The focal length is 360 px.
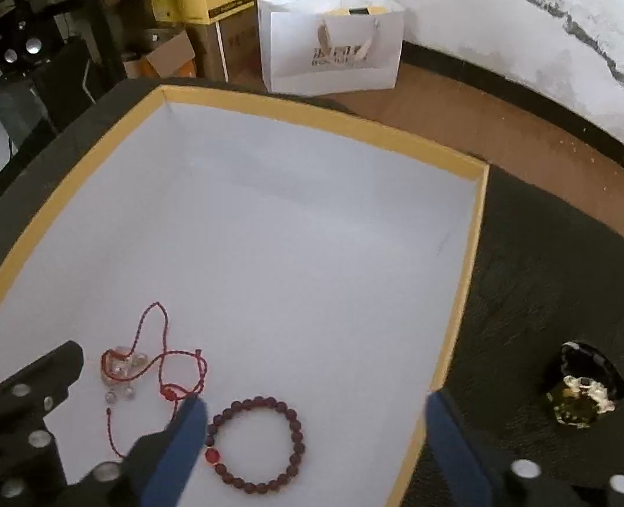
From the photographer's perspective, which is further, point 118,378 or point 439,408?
point 118,378

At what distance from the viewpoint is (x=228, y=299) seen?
25.9 centimetres

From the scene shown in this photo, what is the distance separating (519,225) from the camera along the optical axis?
308mm

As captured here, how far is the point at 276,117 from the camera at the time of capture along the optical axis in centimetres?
23.2

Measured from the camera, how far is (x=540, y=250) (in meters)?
0.292

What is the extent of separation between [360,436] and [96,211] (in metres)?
0.240

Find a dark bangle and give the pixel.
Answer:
(583, 391)

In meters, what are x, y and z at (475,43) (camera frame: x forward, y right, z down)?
(1.128, 0.618, -0.845)

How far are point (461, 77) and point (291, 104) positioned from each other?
4.498 ft

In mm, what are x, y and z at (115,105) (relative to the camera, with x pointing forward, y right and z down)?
(423, -273, -217)

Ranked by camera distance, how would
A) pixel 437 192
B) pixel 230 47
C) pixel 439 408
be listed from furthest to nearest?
pixel 230 47, pixel 437 192, pixel 439 408

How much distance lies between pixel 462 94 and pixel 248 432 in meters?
1.418

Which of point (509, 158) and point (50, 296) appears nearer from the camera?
point (50, 296)

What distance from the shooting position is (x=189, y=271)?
0.272 metres

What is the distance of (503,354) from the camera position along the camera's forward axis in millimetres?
239

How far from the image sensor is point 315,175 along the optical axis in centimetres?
26.2

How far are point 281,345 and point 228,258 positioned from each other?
83mm

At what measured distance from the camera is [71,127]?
0.405 meters
